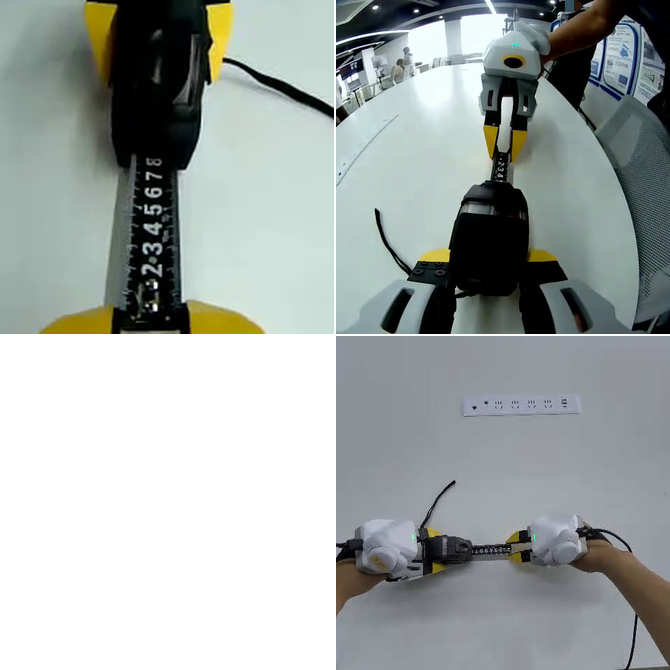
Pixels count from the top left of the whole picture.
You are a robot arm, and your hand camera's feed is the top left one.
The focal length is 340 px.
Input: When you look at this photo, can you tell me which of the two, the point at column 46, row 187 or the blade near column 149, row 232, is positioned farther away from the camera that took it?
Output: The point at column 46, row 187 is the farther one.
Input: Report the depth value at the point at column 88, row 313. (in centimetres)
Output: 9.4 centimetres or so.
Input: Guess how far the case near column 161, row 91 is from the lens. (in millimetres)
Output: Depth: 155 millimetres.
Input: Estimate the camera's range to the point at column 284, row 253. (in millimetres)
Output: 163 millimetres, roughly.
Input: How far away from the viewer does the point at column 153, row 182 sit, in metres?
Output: 0.162 metres, roughly.
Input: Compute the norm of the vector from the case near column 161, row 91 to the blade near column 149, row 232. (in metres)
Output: Best guess: 0.064 metres.
